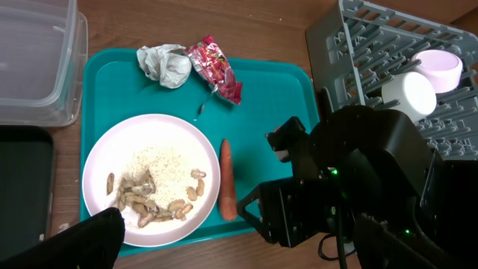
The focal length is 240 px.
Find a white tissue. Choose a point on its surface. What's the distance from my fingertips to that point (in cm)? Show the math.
Where the fingertips would meet: at (237, 221), depth ≈ 9.5 cm
White tissue: at (165, 66), depth ≈ 35.9 cm
Forward = object depth − fingertip depth = 35.9 − 9.5 = 26.4 cm
Right of the fingertips ≈ -10.9 cm
Down from the fingertips ≈ -13.6 cm
Straight-line distance = √(forward² + right² + down²) = √(26.4² + (-10.9)² + (-13.6)²) = 31.6 cm
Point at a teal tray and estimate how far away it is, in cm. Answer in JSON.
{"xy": [122, 96], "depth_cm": 37.6}
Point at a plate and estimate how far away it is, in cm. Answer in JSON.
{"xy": [148, 130], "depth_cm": 36.7}
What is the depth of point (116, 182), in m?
0.334
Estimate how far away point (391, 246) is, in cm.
7.3
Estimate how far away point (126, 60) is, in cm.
39.0
